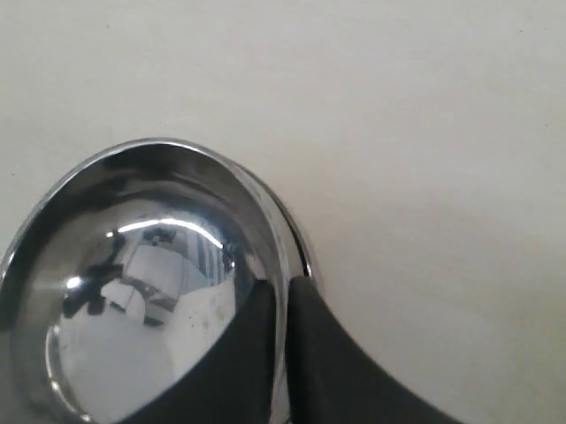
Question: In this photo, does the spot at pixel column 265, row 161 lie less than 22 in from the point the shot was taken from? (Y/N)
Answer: Y

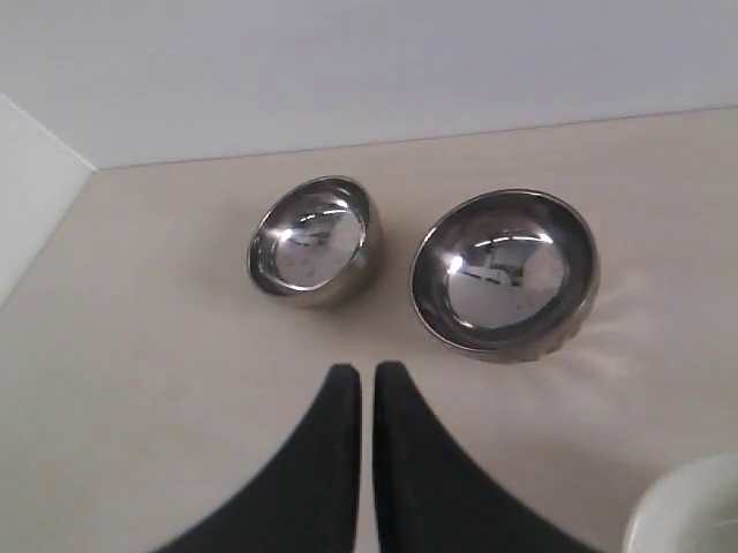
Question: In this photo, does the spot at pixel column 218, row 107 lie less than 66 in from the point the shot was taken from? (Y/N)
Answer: Y

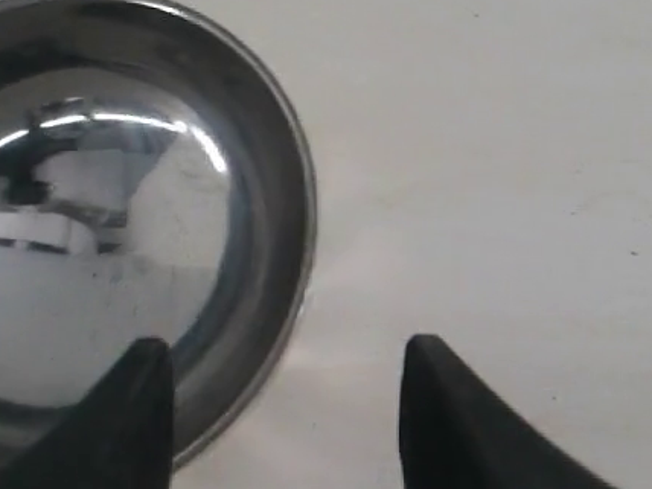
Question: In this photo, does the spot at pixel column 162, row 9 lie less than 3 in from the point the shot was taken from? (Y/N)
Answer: N

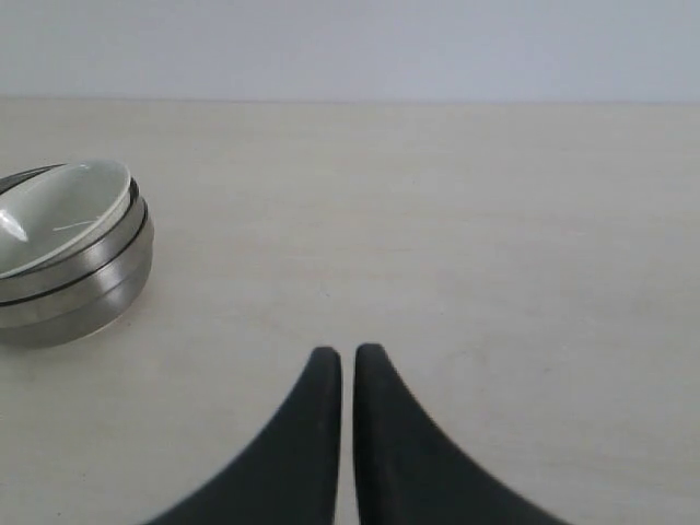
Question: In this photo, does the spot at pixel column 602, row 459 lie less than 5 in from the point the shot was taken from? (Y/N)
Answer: N

